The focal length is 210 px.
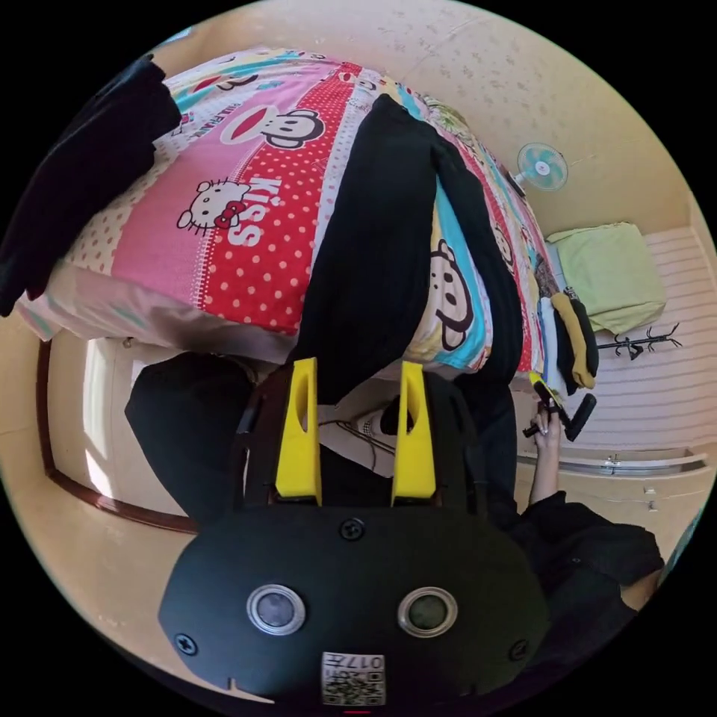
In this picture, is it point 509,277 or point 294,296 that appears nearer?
point 294,296

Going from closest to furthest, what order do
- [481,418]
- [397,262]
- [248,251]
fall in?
1. [248,251]
2. [397,262]
3. [481,418]

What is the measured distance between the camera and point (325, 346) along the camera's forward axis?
222 millimetres

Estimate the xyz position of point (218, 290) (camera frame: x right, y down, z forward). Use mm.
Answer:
(-138, -71, 166)

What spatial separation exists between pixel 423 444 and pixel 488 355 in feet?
1.259

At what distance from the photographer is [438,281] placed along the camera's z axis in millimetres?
288

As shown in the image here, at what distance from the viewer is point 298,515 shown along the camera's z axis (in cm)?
4.8

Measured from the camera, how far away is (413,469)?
0.221 feet

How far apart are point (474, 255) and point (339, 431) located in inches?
30.05

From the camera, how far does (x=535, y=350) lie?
1.660ft

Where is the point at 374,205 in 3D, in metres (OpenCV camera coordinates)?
(0.016, -0.203, 0.221)

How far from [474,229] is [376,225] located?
0.983ft

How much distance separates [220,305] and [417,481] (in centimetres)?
21.2

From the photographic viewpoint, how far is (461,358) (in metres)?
0.350

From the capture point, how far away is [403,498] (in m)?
0.061

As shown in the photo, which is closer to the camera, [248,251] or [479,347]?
[248,251]

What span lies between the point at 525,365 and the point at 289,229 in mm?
608

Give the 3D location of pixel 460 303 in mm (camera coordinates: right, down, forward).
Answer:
(160, -100, 311)

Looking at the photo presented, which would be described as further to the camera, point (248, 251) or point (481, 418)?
point (481, 418)

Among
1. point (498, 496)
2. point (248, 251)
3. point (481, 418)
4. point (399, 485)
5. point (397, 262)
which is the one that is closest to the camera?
point (399, 485)

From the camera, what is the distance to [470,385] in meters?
0.498

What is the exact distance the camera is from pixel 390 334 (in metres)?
0.250

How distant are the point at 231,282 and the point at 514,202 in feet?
4.221
